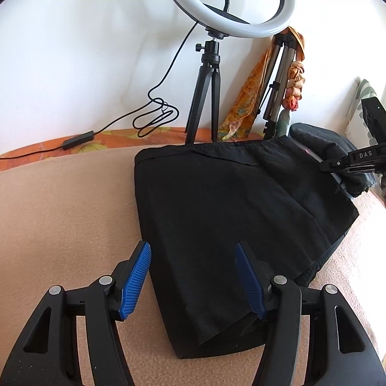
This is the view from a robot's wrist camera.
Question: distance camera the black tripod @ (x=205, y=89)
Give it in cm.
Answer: 26.8 cm

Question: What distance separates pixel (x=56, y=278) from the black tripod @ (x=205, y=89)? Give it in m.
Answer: 0.327 m

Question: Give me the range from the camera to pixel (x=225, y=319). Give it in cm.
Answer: 11.3 cm

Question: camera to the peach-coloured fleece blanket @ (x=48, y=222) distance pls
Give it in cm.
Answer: 16.0 cm

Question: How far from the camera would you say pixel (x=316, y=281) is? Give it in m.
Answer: 0.165 m

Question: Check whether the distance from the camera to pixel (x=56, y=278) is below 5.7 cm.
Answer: no

